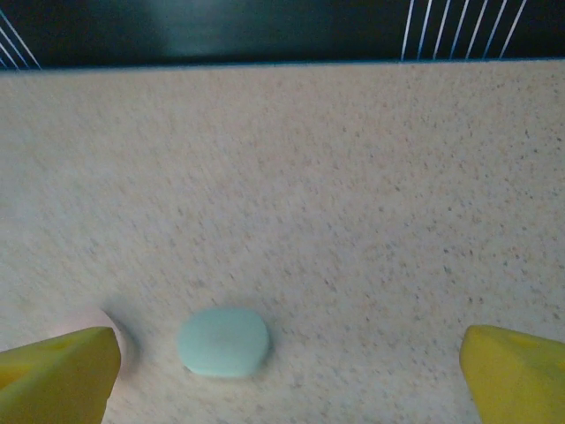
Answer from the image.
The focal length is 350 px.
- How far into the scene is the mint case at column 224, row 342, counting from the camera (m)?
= 0.216
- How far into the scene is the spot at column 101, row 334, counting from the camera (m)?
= 0.086
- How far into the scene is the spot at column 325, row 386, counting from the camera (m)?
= 0.217
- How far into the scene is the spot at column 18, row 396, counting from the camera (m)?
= 0.061
